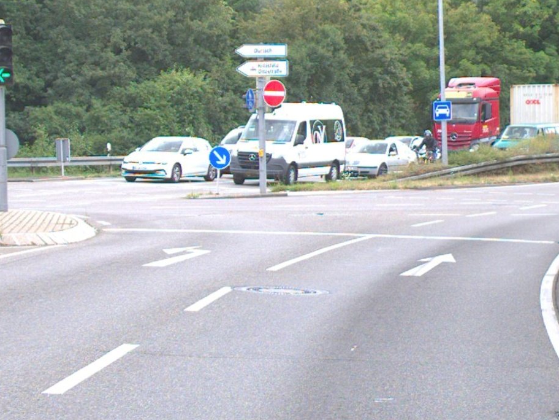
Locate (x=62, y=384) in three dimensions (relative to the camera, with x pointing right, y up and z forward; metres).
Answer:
(-1.33, -1.06, 12.90)

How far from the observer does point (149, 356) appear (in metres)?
14.9

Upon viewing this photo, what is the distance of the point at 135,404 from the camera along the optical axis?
12053mm

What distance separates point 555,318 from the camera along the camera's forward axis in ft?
63.2

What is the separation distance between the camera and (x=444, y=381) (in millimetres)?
13742

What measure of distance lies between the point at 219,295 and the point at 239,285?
1.49 metres

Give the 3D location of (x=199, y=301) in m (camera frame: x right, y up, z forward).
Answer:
(-0.76, -0.86, 20.01)

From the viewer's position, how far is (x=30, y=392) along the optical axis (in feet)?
41.1

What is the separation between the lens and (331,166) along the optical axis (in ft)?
224

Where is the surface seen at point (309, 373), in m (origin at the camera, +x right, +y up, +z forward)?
(0.20, -1.08, 14.02)

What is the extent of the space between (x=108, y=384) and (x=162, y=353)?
2045 mm

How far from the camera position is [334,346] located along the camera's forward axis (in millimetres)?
16026

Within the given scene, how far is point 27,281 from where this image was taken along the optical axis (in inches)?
895

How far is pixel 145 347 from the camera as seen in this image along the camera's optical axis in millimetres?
15432

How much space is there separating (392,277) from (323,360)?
10.1m
